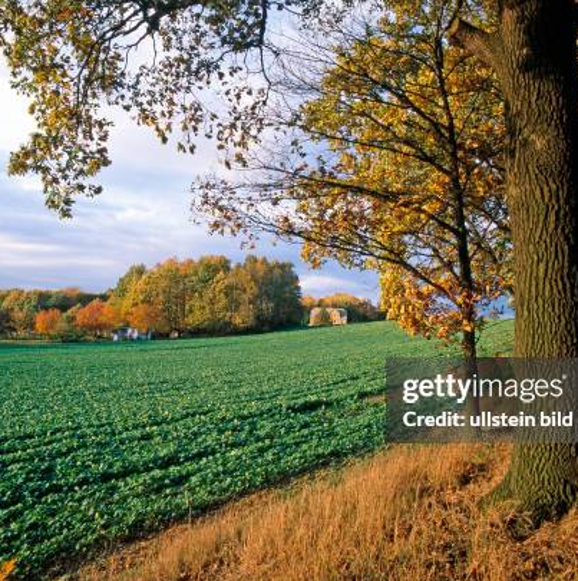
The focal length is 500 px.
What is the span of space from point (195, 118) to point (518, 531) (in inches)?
267

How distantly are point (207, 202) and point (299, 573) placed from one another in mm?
6337

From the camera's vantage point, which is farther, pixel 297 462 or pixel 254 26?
pixel 297 462

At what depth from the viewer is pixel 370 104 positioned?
874 cm

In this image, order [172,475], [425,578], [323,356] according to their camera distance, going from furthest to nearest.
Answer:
[323,356] → [172,475] → [425,578]

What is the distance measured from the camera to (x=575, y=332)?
471 cm

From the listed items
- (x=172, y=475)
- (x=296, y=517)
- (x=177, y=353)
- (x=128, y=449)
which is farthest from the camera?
(x=177, y=353)

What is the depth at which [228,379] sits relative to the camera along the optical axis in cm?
3596

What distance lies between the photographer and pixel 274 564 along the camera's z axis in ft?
16.2

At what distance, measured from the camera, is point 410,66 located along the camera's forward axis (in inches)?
338

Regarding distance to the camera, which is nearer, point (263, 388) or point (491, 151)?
point (491, 151)

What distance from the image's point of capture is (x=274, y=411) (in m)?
22.3

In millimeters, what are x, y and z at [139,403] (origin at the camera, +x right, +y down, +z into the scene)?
(-7757, 5850, 27081)

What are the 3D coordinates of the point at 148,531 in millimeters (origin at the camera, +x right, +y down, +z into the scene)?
(-2733, 4690, 10324)

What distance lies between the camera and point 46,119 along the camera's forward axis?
690 centimetres

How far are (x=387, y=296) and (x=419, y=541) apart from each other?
240 inches

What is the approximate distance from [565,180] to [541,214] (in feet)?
1.30

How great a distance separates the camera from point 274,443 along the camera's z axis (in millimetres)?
16411

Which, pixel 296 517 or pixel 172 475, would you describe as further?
pixel 172 475

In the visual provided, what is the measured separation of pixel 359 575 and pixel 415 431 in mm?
11213

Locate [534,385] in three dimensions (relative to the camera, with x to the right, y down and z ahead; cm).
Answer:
(237, 90, 480)

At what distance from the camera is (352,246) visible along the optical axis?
31.0 ft

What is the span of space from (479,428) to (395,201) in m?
4.87
